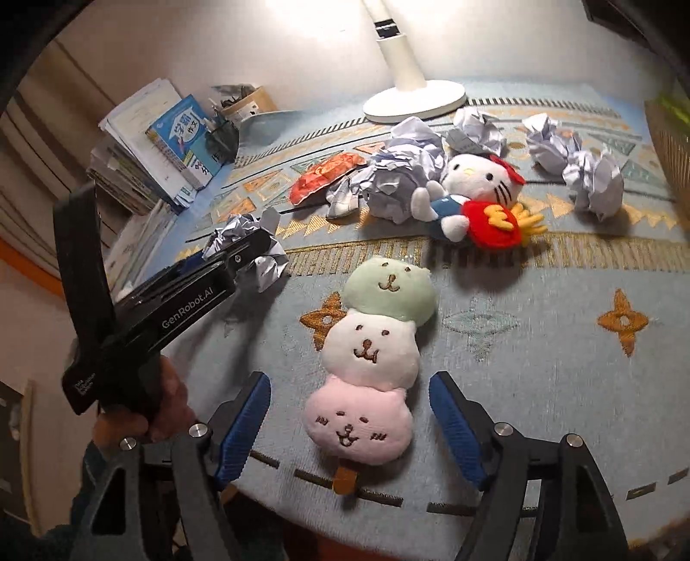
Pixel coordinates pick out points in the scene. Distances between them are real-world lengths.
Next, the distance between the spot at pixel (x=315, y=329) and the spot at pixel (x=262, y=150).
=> 16.8 inches.
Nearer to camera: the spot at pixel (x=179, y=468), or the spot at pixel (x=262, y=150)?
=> The spot at pixel (x=179, y=468).
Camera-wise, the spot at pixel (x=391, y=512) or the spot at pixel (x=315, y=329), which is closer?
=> The spot at pixel (x=391, y=512).
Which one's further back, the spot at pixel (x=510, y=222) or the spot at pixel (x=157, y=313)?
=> The spot at pixel (x=510, y=222).
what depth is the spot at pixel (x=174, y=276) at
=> 7.0 inches.
